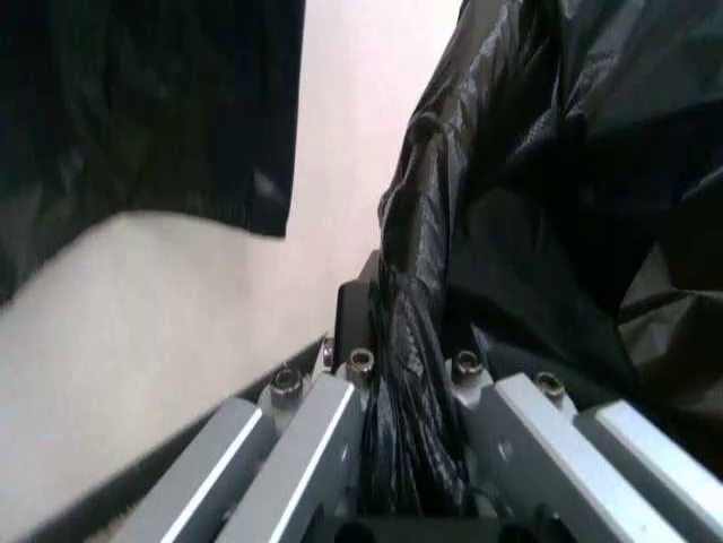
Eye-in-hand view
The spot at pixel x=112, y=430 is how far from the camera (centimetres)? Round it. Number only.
42
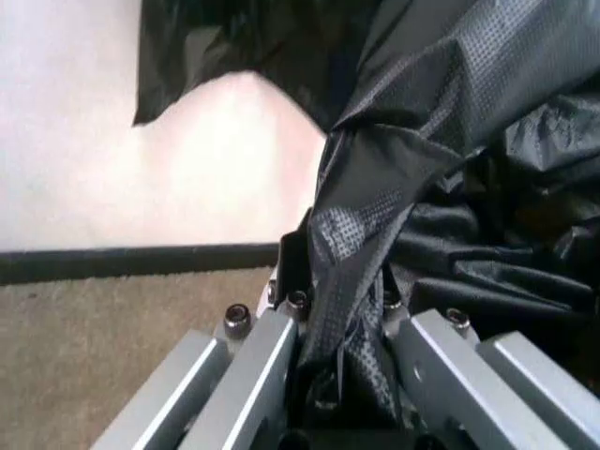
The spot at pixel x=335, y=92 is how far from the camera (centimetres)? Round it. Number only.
35
